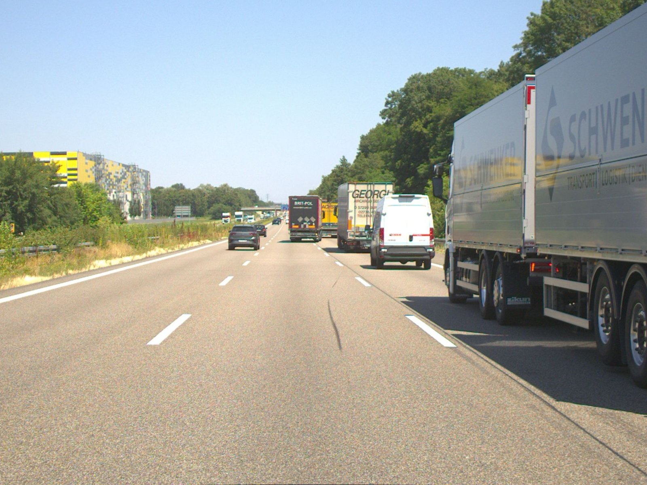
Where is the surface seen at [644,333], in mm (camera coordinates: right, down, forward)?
(3121, 880, 13537)

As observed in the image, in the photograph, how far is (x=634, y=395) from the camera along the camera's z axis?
12697 millimetres

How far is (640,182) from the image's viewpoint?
1330 centimetres

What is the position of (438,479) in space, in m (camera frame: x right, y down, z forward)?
(0.69, 1.42, 8.38)

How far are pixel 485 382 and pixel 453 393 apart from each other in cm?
112

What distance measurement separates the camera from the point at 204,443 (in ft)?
32.1

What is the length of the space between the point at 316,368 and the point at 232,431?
4.50 m

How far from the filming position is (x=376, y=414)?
1124 cm

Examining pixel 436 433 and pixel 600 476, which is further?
pixel 436 433

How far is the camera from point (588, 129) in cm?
1561

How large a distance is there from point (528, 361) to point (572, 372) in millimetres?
1274

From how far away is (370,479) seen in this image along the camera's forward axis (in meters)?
8.35

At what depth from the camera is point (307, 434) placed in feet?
33.3

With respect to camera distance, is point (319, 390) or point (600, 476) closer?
point (600, 476)

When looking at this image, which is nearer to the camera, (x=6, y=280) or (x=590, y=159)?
(x=590, y=159)

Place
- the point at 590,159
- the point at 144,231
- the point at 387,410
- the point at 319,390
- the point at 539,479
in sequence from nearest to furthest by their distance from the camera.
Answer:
the point at 539,479 < the point at 387,410 < the point at 319,390 < the point at 590,159 < the point at 144,231

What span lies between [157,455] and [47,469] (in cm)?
87

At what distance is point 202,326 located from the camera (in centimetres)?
2072

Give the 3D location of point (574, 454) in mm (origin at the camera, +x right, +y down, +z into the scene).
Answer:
(1692, 1419, 9375)

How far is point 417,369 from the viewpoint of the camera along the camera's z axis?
48.7 feet

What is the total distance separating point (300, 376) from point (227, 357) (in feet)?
7.42

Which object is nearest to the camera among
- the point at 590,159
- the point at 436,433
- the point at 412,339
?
the point at 436,433

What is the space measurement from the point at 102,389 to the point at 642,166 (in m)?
5.47
